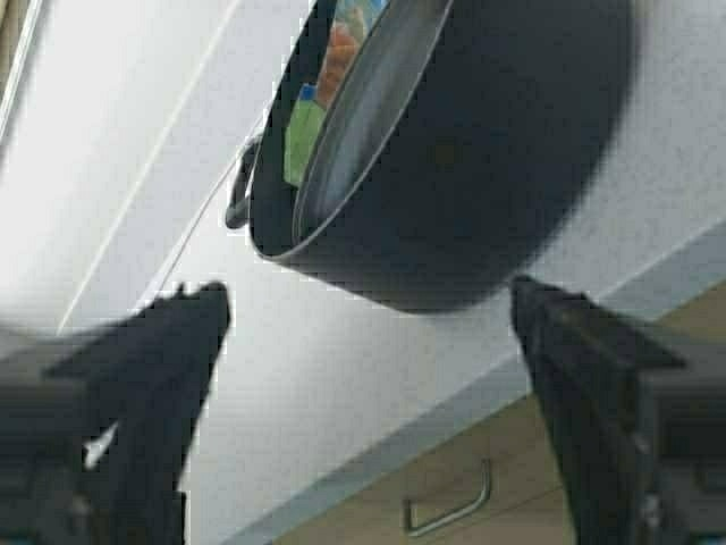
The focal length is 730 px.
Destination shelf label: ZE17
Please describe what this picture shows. A tilted view from between two dark gripper fingers shows a large dark pot holding a round, rimmed item and something colourful, resting on a light speckled countertop above wooden cabinetry with a metal handle.
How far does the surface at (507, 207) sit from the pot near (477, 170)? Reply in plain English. Just about 2.2 cm.
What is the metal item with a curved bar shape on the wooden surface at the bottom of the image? A drawer or cabinet handle.
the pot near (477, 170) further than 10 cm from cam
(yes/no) Yes
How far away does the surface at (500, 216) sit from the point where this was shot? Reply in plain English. Its depth is about 28.8 cm.
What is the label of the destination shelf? ZE17
